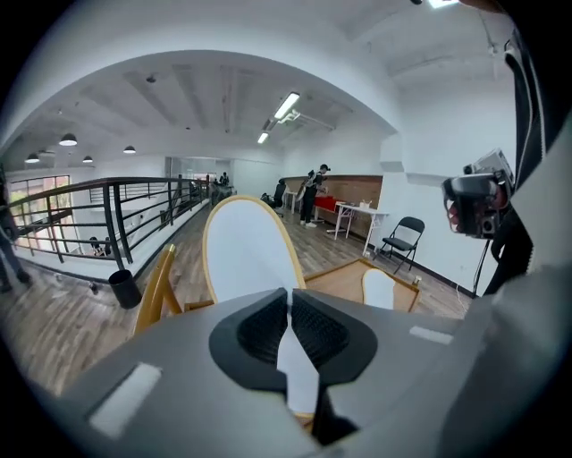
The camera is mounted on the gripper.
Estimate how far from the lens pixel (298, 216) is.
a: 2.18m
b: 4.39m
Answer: b
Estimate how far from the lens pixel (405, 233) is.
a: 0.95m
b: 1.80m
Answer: b
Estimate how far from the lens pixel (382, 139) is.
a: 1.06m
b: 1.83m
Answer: b
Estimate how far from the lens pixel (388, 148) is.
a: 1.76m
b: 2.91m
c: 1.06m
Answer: a
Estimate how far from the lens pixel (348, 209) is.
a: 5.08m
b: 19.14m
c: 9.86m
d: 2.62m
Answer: d
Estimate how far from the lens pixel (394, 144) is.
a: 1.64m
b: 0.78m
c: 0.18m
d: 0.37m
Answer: a
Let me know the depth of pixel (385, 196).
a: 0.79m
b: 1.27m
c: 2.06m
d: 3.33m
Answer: c
